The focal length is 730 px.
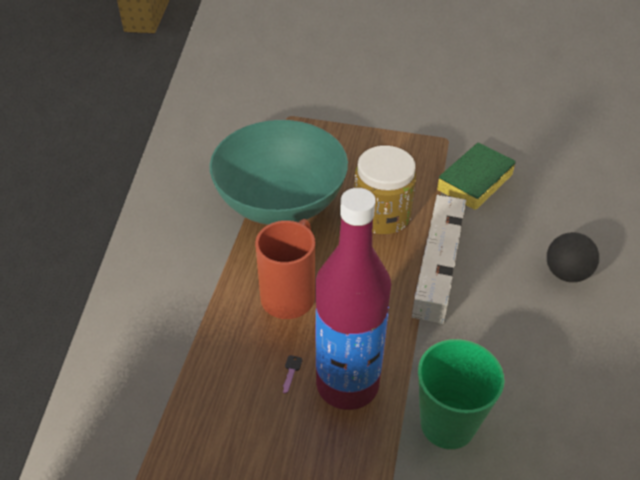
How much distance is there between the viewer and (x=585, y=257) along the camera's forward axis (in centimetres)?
92.8

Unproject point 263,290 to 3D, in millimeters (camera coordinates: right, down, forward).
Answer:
(-71, 63, 911)

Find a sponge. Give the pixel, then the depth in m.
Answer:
(476, 175), 1.076 m

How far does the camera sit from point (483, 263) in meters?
0.997

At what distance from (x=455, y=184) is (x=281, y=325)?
0.340 meters

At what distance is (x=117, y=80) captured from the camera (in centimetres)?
233.0

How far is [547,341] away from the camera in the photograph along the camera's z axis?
910 millimetres

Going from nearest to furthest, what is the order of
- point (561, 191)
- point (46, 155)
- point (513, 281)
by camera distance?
point (513, 281), point (561, 191), point (46, 155)

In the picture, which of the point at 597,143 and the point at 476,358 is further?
the point at 597,143

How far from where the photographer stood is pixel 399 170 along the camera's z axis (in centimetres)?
97.4

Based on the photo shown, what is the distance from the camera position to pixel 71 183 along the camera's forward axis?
2000 mm

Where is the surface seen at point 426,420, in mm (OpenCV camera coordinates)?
(115, 195, 786)

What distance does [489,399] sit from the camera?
780 mm

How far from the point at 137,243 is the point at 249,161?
0.685 feet

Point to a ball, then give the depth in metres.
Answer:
(572, 257), 0.929 metres

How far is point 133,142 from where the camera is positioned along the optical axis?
212.0 cm

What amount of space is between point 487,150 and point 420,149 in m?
0.107

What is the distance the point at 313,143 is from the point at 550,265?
38.5 centimetres

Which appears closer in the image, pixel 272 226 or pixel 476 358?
pixel 476 358
